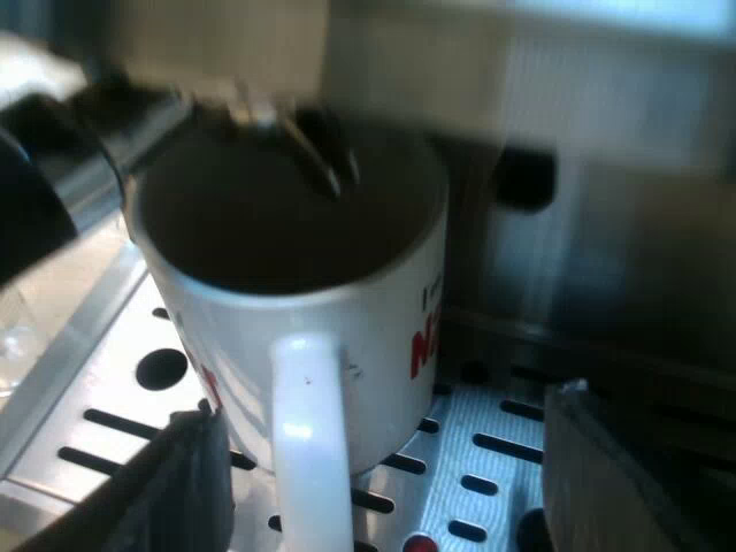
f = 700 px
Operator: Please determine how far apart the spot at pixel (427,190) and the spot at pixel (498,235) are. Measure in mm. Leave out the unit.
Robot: 58
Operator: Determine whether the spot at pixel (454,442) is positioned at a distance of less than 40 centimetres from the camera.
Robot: yes
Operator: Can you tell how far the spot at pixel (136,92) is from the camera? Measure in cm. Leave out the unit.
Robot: 13.1
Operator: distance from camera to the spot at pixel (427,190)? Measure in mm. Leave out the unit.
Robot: 182
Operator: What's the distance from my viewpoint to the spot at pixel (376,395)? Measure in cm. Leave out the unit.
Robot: 20.0
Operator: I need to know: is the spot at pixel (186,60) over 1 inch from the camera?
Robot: yes
